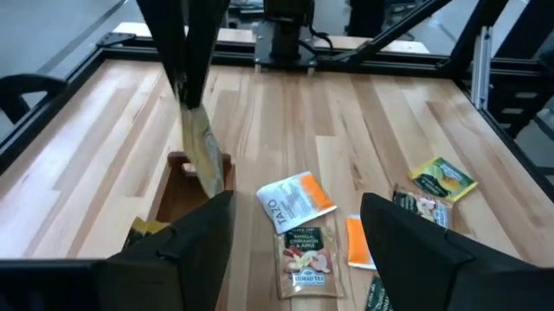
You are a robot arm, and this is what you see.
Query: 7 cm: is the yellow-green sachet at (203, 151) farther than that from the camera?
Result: yes
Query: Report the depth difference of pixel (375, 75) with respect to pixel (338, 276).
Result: 29.9 cm
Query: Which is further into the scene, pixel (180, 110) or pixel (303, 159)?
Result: pixel (303, 159)
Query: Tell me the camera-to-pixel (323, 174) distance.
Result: 38.6 cm
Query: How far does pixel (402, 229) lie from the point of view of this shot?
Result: 7.9 cm
